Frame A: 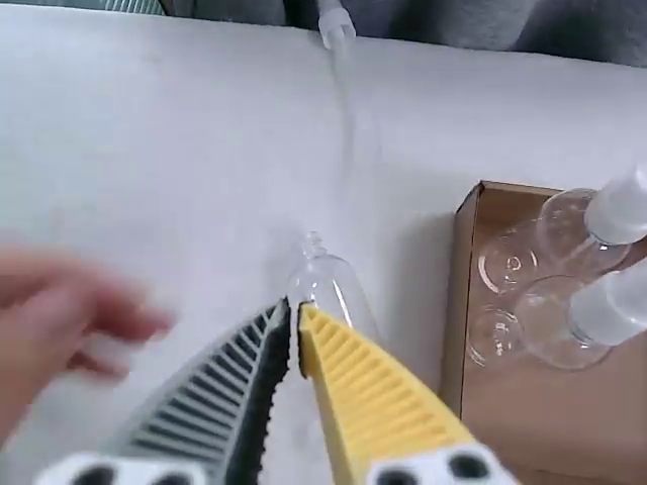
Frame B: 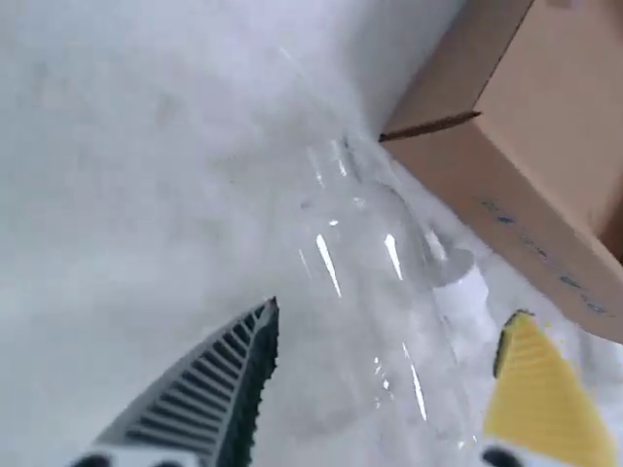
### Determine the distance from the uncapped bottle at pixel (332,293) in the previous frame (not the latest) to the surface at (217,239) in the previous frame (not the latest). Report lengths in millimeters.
84 mm

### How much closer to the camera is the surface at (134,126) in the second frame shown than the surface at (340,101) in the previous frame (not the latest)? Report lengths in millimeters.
190 mm

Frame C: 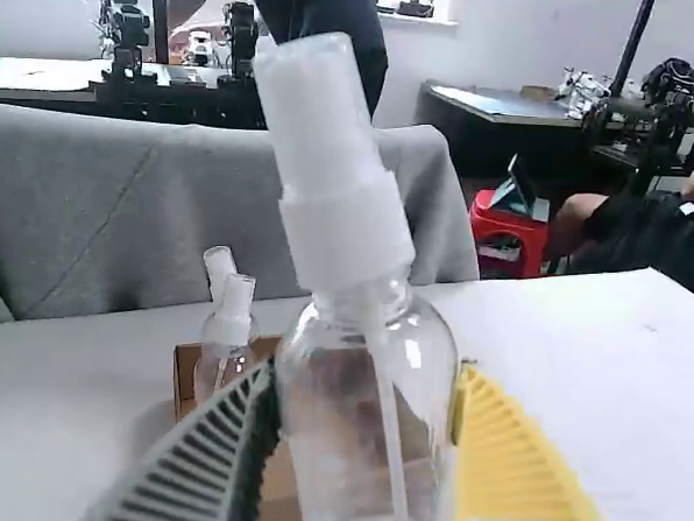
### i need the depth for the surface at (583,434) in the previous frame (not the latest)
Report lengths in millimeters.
82 mm

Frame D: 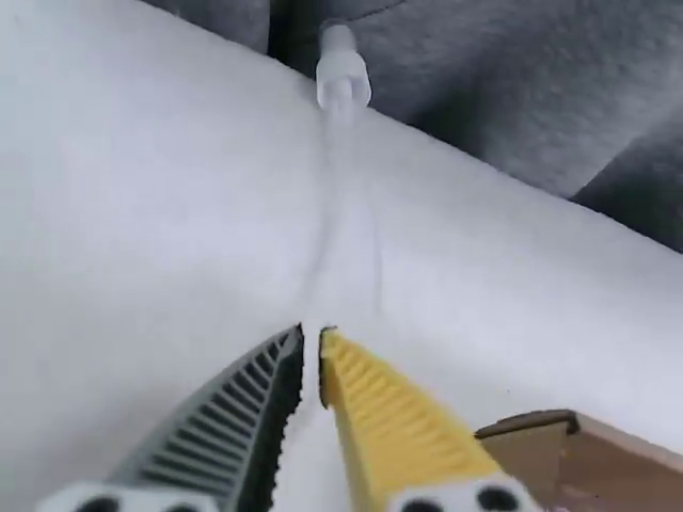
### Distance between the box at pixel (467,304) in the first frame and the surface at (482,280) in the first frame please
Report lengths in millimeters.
46 mm

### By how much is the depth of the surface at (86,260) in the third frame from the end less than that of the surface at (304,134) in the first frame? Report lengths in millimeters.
185 mm

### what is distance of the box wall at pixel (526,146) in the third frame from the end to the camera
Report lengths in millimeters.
205 mm

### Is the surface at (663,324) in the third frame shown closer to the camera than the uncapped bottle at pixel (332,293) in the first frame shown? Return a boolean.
false

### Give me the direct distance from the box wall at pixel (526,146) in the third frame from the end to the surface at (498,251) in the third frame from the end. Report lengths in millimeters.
51 mm

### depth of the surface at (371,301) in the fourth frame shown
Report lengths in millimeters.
190 mm

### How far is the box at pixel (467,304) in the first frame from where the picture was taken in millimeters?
250 mm

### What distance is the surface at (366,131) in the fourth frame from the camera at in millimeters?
228 mm

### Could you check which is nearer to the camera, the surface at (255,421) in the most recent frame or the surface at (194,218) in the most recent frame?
the surface at (255,421) in the most recent frame

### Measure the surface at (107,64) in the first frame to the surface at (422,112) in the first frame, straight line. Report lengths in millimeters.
234 mm

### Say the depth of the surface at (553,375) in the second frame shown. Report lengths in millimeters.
95 mm

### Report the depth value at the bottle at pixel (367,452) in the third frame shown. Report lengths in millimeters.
106 mm

